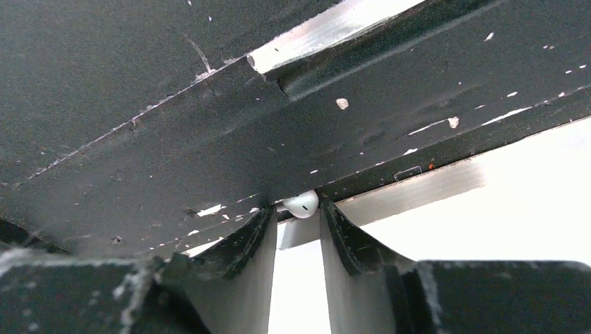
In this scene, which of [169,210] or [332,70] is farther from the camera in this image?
[169,210]

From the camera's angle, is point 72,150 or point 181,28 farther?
point 72,150

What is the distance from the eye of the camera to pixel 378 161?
0.11m

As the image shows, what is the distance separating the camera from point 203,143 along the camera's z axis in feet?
0.34

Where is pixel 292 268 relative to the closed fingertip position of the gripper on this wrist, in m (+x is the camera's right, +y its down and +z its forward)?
(-0.002, 0.038, 0.016)

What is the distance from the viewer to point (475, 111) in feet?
0.32

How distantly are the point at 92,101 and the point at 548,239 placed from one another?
0.677ft

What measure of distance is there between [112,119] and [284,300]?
0.490ft

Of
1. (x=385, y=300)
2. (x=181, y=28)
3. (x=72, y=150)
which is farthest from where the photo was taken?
(x=72, y=150)

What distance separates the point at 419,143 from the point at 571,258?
13.3 cm

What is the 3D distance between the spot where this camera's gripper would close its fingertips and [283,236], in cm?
2.0

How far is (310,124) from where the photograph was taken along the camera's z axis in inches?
3.93

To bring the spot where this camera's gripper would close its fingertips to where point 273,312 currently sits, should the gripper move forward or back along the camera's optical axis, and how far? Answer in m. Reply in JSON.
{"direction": "forward", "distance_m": 0.056}

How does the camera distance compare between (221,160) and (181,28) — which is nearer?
(181,28)

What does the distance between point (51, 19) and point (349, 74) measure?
0.258 feet

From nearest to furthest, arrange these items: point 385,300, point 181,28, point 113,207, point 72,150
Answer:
point 385,300
point 181,28
point 72,150
point 113,207

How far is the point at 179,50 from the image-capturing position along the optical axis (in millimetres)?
80

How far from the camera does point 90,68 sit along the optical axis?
0.272 ft

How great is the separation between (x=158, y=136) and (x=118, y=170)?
0.03 m

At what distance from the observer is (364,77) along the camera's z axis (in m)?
0.09

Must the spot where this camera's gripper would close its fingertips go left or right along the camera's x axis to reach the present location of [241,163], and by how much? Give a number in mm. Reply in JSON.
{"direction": "left", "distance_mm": 20}

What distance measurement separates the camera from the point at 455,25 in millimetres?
80

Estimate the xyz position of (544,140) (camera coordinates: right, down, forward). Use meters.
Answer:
(0.101, -0.011, 0.121)

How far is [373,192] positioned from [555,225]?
0.09 m

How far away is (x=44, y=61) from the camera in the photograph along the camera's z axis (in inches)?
3.21

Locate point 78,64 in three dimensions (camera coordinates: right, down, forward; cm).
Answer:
(-6.1, -2.9, 8.2)

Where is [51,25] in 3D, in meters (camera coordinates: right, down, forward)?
(-0.062, -0.036, 0.075)
